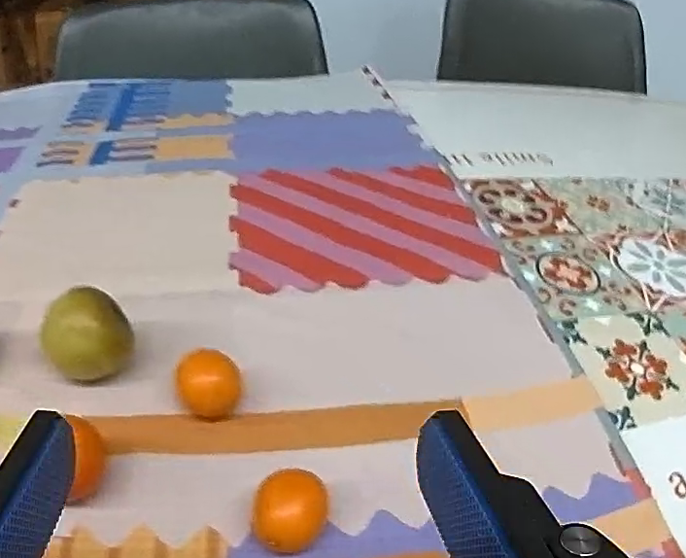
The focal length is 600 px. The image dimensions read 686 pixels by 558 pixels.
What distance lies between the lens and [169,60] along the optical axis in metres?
0.738

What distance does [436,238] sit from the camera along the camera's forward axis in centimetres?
43.8

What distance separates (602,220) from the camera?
19.15 inches

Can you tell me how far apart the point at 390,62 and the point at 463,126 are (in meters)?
0.680

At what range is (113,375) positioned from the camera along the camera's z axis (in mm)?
303

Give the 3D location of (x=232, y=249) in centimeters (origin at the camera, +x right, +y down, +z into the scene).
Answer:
(-7.6, -2.0, 41.2)

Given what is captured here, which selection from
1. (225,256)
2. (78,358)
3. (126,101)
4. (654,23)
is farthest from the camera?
(654,23)

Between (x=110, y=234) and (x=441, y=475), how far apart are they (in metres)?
0.372

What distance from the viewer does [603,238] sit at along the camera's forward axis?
46.1cm

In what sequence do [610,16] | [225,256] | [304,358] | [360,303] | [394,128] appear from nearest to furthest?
[304,358], [360,303], [225,256], [394,128], [610,16]

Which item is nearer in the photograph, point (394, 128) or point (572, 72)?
point (394, 128)

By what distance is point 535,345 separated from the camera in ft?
1.137

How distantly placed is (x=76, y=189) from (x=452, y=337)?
33.5 centimetres

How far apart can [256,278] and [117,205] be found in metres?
0.152

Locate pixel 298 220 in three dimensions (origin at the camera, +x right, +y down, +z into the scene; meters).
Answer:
(-0.033, -0.044, 0.448)

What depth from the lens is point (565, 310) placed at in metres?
0.381

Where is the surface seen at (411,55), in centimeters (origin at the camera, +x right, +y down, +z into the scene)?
(16.0, -48.2, 124.5)

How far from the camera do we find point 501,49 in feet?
2.953

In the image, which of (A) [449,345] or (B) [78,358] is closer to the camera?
(B) [78,358]

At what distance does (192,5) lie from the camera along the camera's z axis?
2.399ft

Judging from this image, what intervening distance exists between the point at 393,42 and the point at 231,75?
22.72 inches

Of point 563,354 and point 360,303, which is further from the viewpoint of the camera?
point 360,303

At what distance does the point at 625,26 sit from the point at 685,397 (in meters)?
0.806
